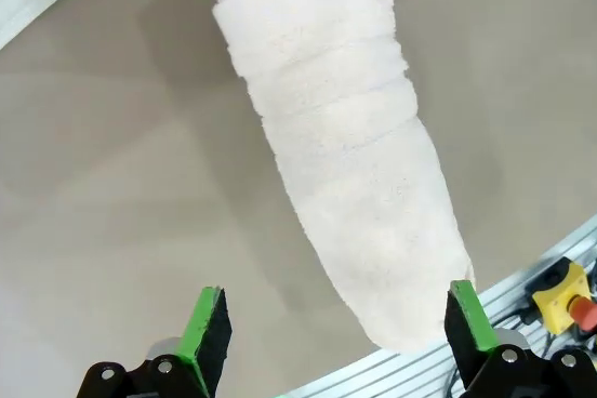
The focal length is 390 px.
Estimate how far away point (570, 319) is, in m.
0.446
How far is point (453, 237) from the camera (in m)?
0.182
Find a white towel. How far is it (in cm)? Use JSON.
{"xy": [304, 15], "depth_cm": 13.5}
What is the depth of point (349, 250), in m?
0.178
